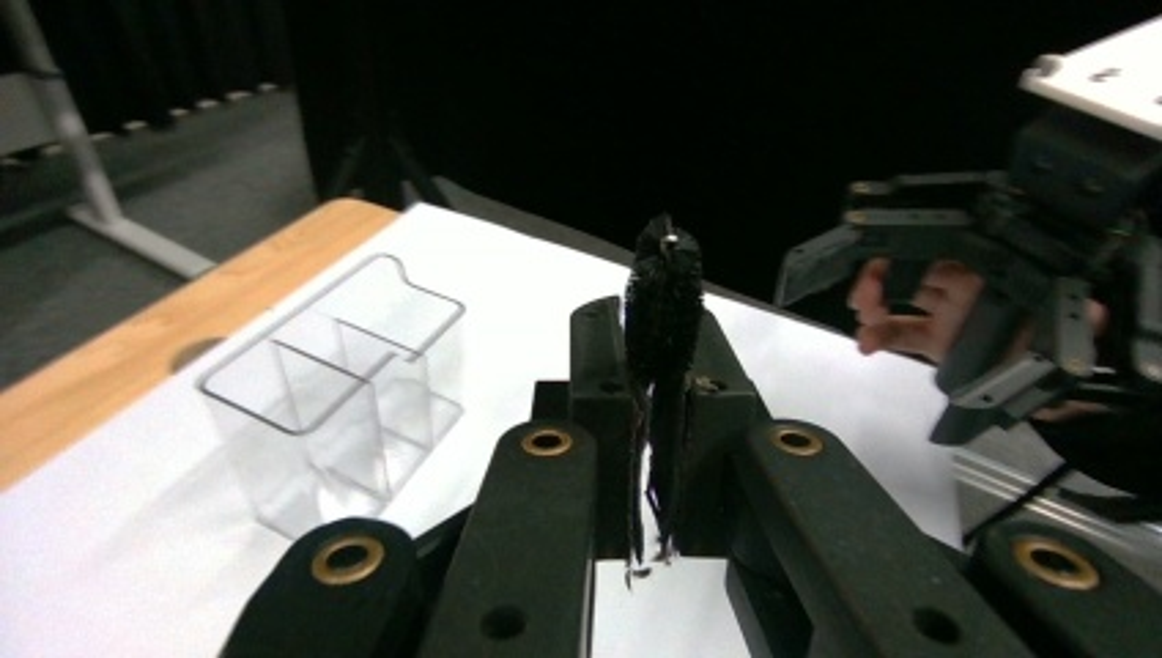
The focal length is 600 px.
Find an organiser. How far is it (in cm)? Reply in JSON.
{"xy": [324, 431], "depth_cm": 25.3}
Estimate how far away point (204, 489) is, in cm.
33.0
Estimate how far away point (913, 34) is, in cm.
101.8
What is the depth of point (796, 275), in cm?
24.6
